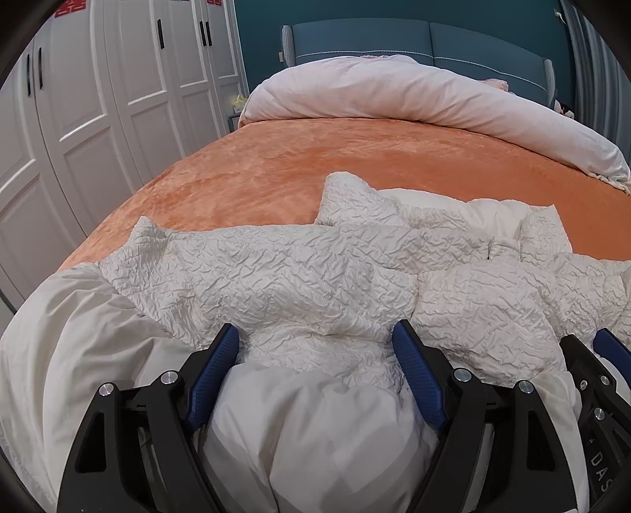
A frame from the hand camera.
the spot at pixel (314, 244) or the spot at pixel (349, 350) nearer to camera
=> The spot at pixel (349, 350).
Would the spot at pixel (338, 257) be more than 8 centimetres from the camera in this shot? Yes or no?
=> Yes.
How far does the camera sit from the spot at pixel (404, 164)?
=> Approximately 34.1 centimetres.
